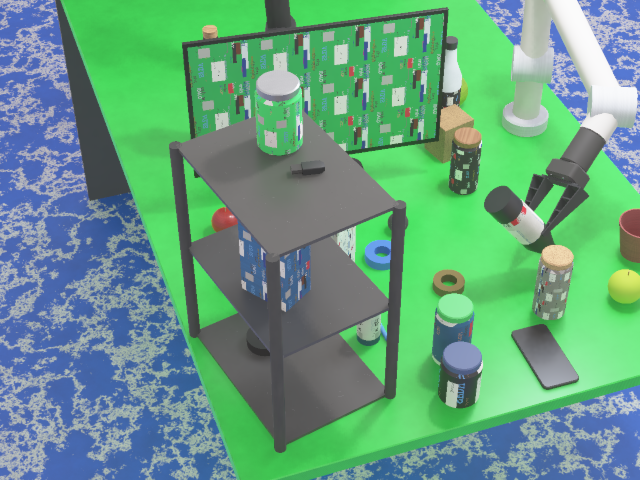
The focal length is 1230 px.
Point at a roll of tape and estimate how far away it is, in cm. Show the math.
Pixel: (448, 277)
Endpoints: (433, 283), (464, 283)
Size in the image = 464 - 433 = 31 px
Real size ≈ 6.0 cm
Distance from the camera = focal length × real size / size in the image = 1230 × 6.0 / 31 = 238.1 cm
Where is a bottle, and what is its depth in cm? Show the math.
Pixel: (517, 219)
Endpoints: (509, 231), (530, 210)
Size in the image = √((530 - 509)² + (231 - 210)²) = 30 px
Real size ≈ 5.6 cm
Distance from the camera = focal length × real size / size in the image = 1230 × 5.6 / 30 = 229.6 cm
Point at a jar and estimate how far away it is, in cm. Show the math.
Pixel: (460, 375)
Endpoints: (457, 407), (463, 342)
Size in the image = √((463 - 457)² + (407 - 342)²) = 65 px
Real size ≈ 11.8 cm
Distance from the camera = focal length × real size / size in the image = 1230 × 11.8 / 65 = 223.3 cm
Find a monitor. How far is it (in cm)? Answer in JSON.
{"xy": [337, 74], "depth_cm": 243.2}
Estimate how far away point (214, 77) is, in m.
2.37
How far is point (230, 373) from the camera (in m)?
2.23
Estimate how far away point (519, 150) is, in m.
2.73
